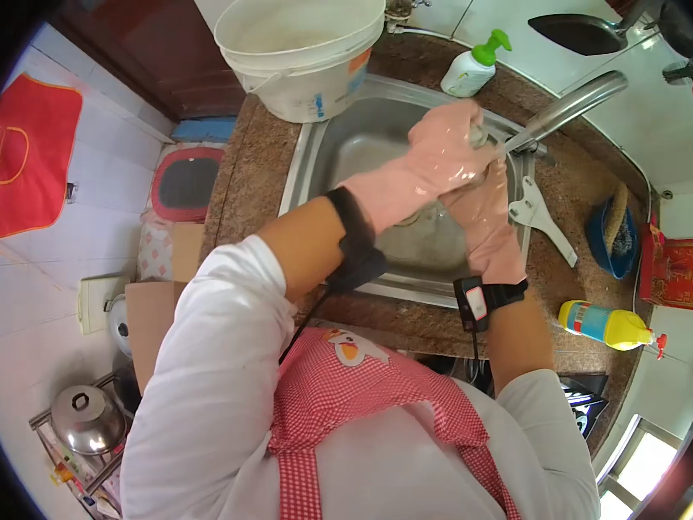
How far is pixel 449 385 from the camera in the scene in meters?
0.250

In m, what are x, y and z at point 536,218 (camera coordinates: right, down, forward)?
(0.363, -0.085, 0.411)

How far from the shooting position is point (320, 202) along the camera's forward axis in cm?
23.3

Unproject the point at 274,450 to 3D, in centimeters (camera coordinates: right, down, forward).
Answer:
(-4.5, 11.2, 12.3)

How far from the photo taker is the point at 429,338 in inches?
16.62

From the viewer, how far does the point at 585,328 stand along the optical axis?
329 millimetres

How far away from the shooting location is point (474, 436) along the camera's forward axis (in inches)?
6.62

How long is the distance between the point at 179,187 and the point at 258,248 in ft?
4.436

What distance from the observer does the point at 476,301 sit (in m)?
0.286

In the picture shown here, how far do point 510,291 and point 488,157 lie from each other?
6.47 inches

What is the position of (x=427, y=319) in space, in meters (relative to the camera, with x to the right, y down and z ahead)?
(0.134, 0.100, 0.422)

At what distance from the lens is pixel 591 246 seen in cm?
42.6

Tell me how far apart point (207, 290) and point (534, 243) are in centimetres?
52.9

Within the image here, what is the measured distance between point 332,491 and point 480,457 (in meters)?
0.126

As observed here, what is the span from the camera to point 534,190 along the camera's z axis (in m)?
0.410

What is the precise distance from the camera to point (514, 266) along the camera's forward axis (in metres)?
0.277

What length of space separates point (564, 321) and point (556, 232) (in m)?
0.187
